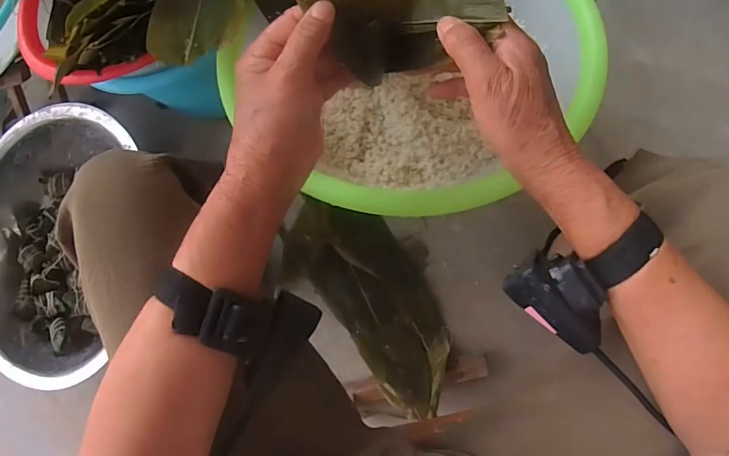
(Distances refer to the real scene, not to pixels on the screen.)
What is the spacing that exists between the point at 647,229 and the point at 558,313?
2.99 inches

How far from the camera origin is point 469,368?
73.8cm

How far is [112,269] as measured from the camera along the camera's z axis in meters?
0.311

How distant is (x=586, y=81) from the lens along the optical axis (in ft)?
1.380

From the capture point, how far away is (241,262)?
0.291m

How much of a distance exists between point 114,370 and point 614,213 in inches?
11.96

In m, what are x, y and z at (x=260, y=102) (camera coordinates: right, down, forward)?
(-0.063, -0.077, 0.290)

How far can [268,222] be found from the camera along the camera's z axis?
11.80 inches

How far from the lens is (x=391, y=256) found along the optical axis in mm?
774

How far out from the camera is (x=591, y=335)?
11.05 inches

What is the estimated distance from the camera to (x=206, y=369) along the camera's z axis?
0.277 metres

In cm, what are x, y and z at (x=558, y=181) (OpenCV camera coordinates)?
(10.9, -3.0, 26.8)

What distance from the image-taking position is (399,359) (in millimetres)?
769

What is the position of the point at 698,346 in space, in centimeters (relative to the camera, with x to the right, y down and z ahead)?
(19.1, 5.9, 23.1)
